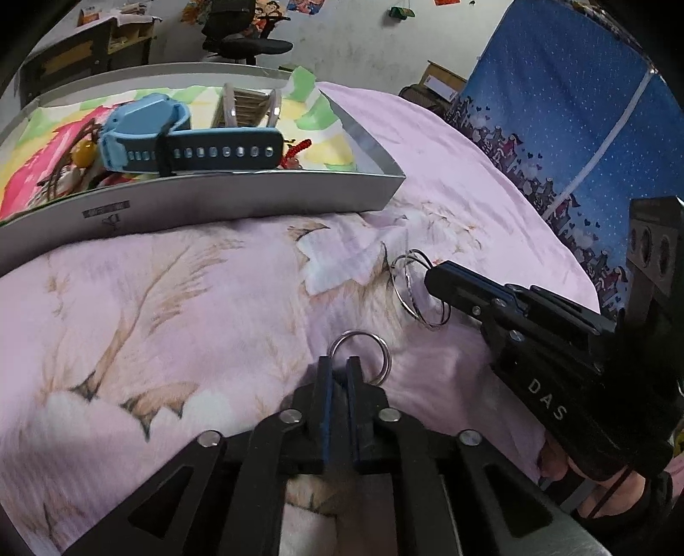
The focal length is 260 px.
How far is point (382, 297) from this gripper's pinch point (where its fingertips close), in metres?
0.04

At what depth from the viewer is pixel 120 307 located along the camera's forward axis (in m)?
0.07

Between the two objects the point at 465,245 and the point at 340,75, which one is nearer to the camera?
the point at 465,245

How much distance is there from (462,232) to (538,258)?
0.690 feet

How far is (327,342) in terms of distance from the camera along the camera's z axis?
115 mm

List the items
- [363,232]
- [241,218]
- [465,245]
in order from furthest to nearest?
[465,245] > [363,232] > [241,218]

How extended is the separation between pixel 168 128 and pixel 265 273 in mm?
80

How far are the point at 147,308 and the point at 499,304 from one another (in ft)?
0.49

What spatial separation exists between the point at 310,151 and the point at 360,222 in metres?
0.09

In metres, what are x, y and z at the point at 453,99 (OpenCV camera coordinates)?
(0.654, -1.120, 1.065)

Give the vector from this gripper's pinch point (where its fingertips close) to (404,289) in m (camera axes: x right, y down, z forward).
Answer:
(0.038, -0.040, 0.018)

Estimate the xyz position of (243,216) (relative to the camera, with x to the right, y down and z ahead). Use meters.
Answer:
(-0.049, -0.042, 0.127)

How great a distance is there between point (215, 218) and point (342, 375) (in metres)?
0.10

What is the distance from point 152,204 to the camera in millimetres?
88

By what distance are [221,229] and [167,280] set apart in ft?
0.14

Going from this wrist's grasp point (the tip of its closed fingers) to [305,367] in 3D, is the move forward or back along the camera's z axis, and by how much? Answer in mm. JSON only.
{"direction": "back", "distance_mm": 27}

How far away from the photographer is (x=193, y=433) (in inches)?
2.52

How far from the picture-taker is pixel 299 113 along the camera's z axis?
0.756 feet

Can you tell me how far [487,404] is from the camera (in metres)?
0.10

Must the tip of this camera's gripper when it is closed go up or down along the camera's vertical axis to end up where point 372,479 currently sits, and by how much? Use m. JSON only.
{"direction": "down", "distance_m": 0.033}

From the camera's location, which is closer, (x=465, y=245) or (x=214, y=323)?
(x=214, y=323)

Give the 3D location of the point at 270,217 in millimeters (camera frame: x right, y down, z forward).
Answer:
(-37, -44, 137)

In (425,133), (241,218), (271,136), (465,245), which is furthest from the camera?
(425,133)

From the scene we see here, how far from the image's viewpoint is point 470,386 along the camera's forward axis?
0.11 metres

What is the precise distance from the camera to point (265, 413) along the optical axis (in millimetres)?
82

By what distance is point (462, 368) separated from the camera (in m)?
0.12

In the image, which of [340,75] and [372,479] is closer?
[372,479]
